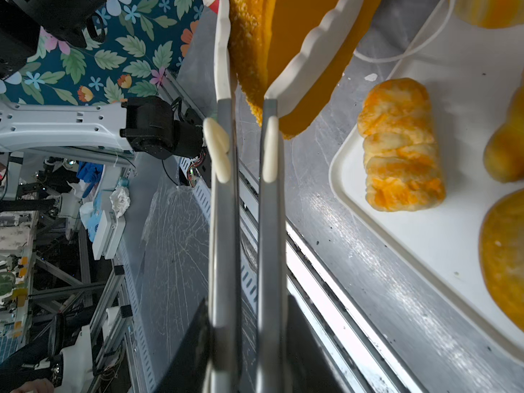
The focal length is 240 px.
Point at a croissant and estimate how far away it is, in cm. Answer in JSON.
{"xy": [394, 121], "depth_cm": 20.7}
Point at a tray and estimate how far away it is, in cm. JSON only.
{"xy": [468, 68], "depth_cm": 21.1}
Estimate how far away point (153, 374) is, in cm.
52.3
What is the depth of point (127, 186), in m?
0.803
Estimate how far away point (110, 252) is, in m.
0.791
